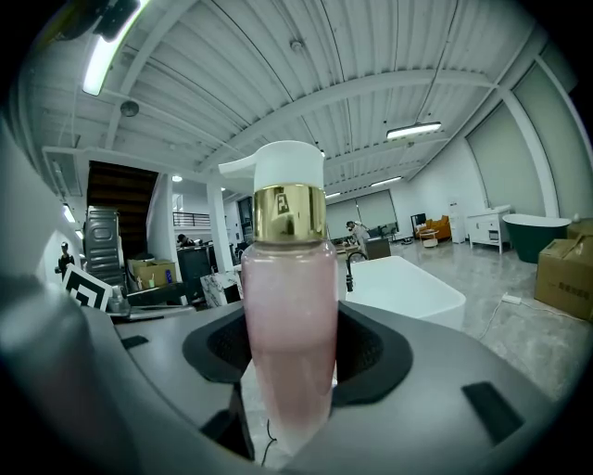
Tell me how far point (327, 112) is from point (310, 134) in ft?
1.768

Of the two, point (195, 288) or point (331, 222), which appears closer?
point (195, 288)

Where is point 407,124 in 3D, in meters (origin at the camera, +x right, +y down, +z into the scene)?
(2.348, -2.364, 2.051)

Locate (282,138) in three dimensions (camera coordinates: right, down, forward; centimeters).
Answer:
(-26.9, -179.5, 228.9)

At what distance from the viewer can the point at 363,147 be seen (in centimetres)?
290.8

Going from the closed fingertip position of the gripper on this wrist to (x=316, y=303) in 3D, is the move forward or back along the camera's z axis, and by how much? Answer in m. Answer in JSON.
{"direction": "back", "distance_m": 0.052}

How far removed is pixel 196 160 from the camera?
221.9 centimetres

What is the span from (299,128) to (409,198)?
5.235 meters

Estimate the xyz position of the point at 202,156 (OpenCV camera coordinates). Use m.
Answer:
(-1.784, -1.509, 2.163)

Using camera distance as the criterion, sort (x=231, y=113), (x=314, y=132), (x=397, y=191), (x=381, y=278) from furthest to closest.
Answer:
(x=397, y=191)
(x=314, y=132)
(x=231, y=113)
(x=381, y=278)

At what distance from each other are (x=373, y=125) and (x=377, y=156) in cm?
153.9

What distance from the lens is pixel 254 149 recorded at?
2419 millimetres

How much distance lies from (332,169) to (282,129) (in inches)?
93.48

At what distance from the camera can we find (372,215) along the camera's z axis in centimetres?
530.1

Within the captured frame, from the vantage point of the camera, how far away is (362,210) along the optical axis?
213.96 inches

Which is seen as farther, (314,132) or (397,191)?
(397,191)

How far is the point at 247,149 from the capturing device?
93.49 inches

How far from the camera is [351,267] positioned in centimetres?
186.3

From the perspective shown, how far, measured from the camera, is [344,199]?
5.676 m

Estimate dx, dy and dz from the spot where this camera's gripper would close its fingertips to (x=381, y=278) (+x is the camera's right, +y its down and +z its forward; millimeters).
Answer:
(807, 352, 1080)

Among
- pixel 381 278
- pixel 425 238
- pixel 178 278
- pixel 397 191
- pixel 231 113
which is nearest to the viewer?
pixel 381 278

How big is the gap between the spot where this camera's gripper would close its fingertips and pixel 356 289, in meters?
1.203

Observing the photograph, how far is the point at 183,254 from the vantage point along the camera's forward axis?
7.033 ft

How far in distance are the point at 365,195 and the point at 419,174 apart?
8.096 feet

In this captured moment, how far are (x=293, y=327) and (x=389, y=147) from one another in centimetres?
409.3

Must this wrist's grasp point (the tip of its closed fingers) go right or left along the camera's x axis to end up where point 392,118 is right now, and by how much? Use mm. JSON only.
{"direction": "right", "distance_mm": 1843}
